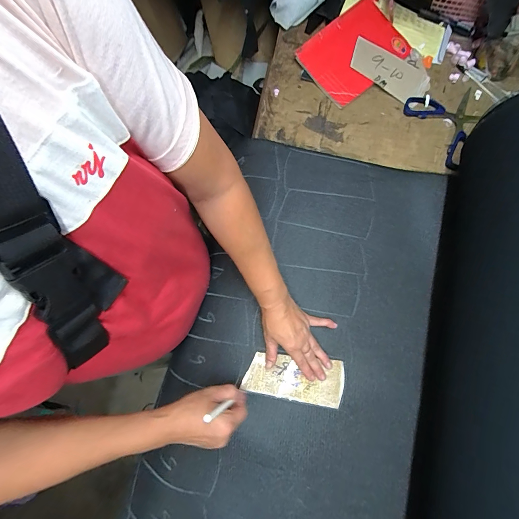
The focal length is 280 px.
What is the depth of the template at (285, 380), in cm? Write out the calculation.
Opposite edges: (247, 369), (344, 387)
Actual span ≈ 16.2 cm
Span in the image = √((344 − 247)² + (387 − 369)²) = 99 px
Depth = focal length × actual span / span in the image = 280 × 16.2 / 99 = 45.8 cm
